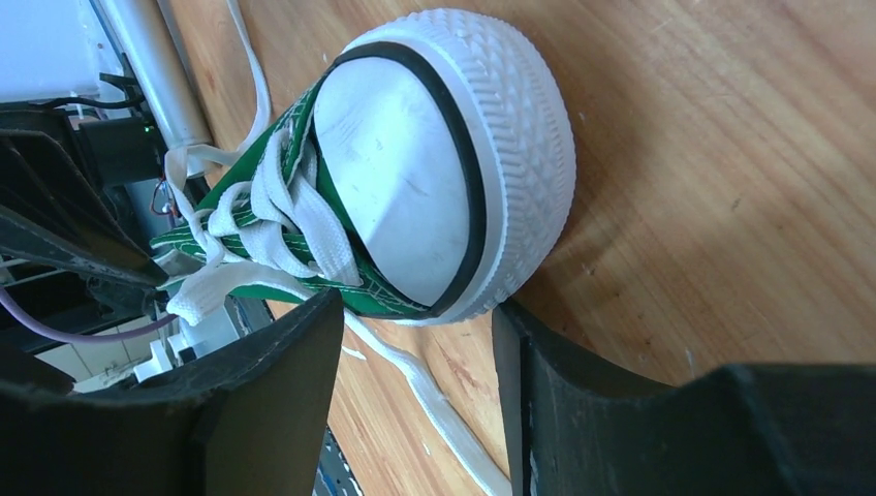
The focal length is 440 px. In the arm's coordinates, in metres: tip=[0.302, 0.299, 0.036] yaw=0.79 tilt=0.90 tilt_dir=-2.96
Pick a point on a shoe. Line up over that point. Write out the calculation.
Shoe: at (394, 198)
Going straight down, the gripper lands at: (415, 299)
Gap right in the image ≈ 0.019 m, after correcting for the viewing angle (in raw pixels, the point is left of the landing spot)
Gap up in the image ≈ 0.044 m
Image right, in the arm's axes = (cos(yaw), sin(yaw)) = (cos(0.79), sin(0.79)) = (0.704, 0.710)
Image up, in the arm's axes = (-sin(yaw), cos(yaw)) = (-0.710, 0.704)
Move = gap right × image right + gap up × image up = 0.019 × (0.704, 0.710) + 0.044 × (-0.710, 0.704) = (-0.018, 0.044) m
New position = tip + move = (0.302, 0.299) + (-0.018, 0.044) = (0.284, 0.343) m
Distance to move = √((-0.018)² + 0.044²) = 0.048 m
Already lined up (within 0.02 m)? 0.048 ≥ 0.02, so no
